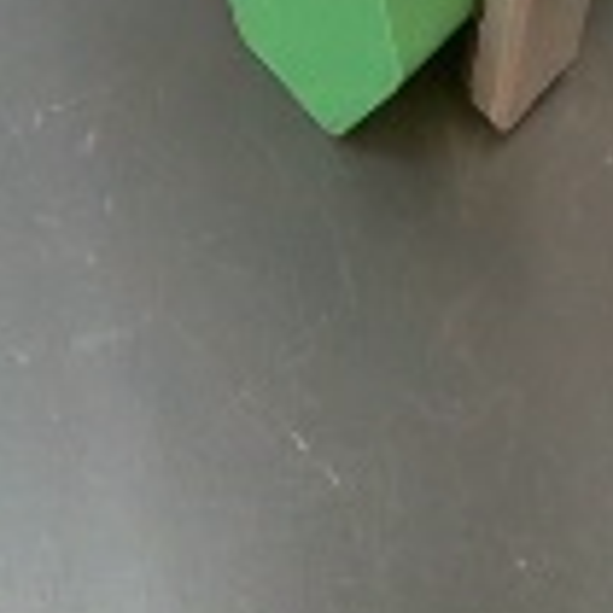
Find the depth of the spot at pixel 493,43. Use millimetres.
124 millimetres
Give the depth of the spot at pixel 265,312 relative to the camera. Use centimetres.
12.3 centimetres
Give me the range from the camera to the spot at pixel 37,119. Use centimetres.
13.5 centimetres
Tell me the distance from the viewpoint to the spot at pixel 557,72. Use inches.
5.3 inches
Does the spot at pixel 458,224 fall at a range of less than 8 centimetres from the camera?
no
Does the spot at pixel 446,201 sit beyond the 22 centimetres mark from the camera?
no
